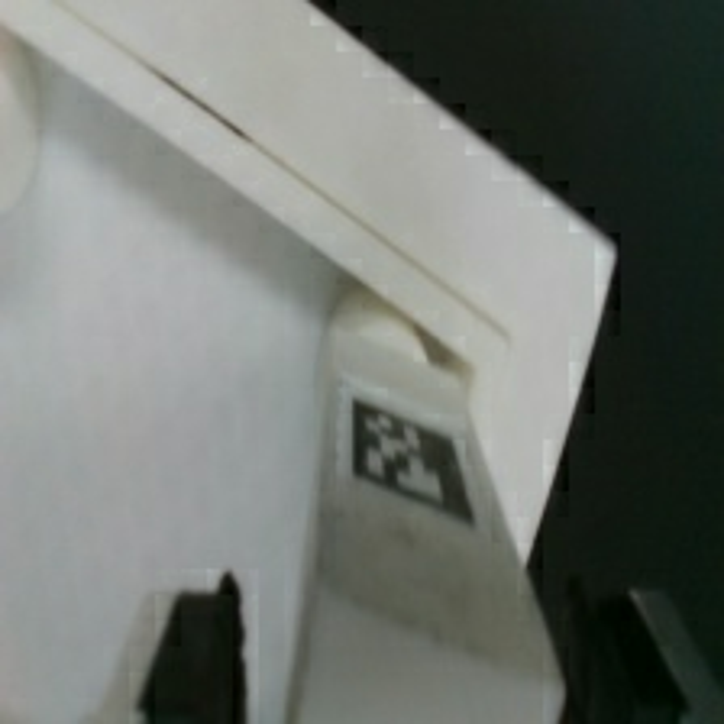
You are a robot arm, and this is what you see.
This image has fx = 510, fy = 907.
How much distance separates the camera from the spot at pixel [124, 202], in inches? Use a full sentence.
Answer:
From the lens, the spot at pixel [124, 202] is about 5.6 in away.
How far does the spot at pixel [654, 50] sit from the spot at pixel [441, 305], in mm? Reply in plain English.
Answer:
Straight-line distance, the spot at pixel [441, 305] to the spot at pixel [654, 50]: 80 mm.
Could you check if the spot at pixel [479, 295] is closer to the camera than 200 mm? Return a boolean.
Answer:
True
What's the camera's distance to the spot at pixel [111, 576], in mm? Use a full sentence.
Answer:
The camera is separated from the spot at pixel [111, 576] by 159 mm.
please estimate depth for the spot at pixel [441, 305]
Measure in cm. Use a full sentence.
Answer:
Relative to the camera, the spot at pixel [441, 305] sits at a depth of 12.6 cm.
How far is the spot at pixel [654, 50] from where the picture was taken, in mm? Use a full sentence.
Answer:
From where the picture was taken, the spot at pixel [654, 50] is about 148 mm away.
